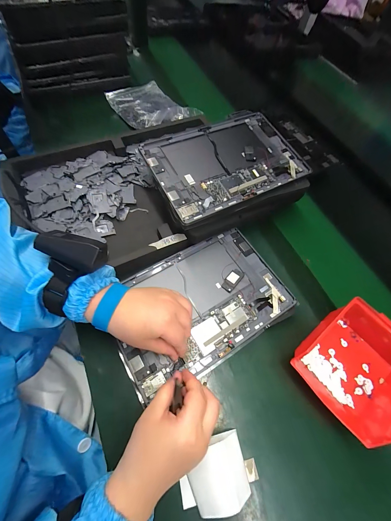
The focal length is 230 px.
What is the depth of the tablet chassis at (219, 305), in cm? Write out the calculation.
Edge pixels: (119, 356), (274, 274)
Real size: about 26.4 cm
Apparent size = sqrt((274 - 119)^2 + (356 - 274)^2) = 175 px
Depth = focal length * real size / apparent size = 230 * 26.4 / 175 = 34.7 cm
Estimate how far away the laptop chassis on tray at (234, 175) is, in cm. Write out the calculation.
Edge pixels: (158, 186), (285, 139)
Real size: about 23.1 cm
Apparent size = sqrt((285 - 158)^2 + (186 - 139)^2) = 135 px
Depth = focal length * real size / apparent size = 230 * 23.1 / 135 = 39.4 cm
